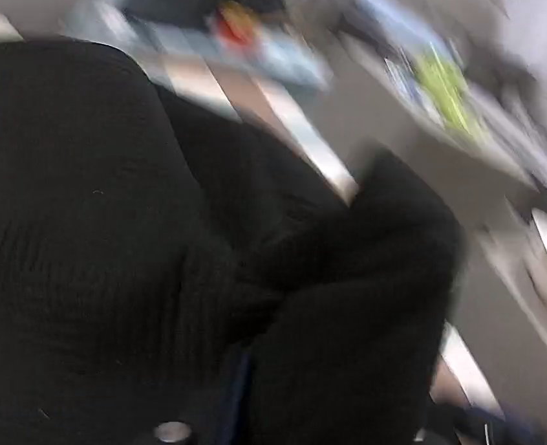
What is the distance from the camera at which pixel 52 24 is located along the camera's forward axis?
1.269 meters

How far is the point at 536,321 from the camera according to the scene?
1.136 feet

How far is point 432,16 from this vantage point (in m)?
3.265

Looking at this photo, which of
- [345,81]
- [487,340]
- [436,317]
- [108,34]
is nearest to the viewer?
[436,317]

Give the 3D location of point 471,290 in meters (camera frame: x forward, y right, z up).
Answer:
(0.417, 0.226, -0.075)

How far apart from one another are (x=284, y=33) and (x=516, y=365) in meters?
1.352

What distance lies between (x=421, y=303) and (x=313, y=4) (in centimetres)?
311.0

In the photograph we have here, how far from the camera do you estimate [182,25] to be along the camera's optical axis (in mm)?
935

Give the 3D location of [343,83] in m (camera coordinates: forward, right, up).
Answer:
(0.962, 0.171, 0.354)

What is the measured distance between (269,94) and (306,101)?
484 mm

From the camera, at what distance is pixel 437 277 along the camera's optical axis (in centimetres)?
8.6

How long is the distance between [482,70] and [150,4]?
285.6 cm

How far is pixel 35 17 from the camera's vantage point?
120.5cm

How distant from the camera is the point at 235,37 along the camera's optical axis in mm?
1035

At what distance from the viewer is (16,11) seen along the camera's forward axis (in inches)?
45.15

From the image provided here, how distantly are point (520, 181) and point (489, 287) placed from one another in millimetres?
778

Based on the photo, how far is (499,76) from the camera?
2759mm

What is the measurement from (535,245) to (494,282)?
0.237ft

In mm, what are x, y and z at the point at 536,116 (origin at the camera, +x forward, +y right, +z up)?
(2473, 1946, 841)

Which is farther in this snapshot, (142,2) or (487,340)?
(142,2)

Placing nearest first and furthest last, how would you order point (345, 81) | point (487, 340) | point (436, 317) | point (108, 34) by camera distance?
1. point (436, 317)
2. point (487, 340)
3. point (108, 34)
4. point (345, 81)

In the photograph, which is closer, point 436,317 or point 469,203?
point 436,317
